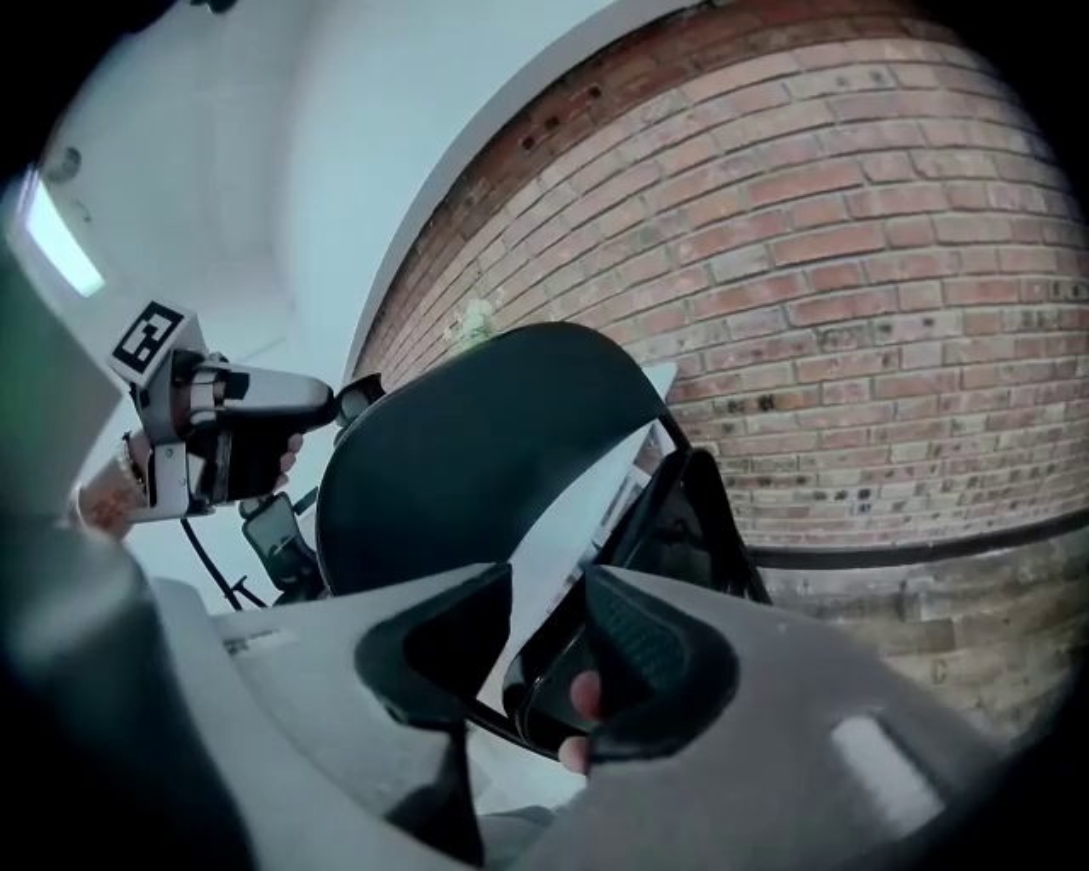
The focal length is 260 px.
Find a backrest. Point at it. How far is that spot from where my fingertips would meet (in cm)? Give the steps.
Where the fingertips would meet: at (533, 555), depth ≈ 10.7 cm
Backrest: at (448, 470), depth ≈ 21.1 cm
Forward = object depth - fingertip depth = 21.1 - 10.7 = 10.4 cm
Right of the fingertips ≈ -7.9 cm
Down from the fingertips ≈ -2.2 cm
Straight-line distance = √(forward² + right² + down²) = √(10.4² + (-7.9)² + (-2.2)²) = 13.2 cm
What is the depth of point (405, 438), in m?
0.198
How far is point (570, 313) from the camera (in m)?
0.618
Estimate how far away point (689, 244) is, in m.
0.390
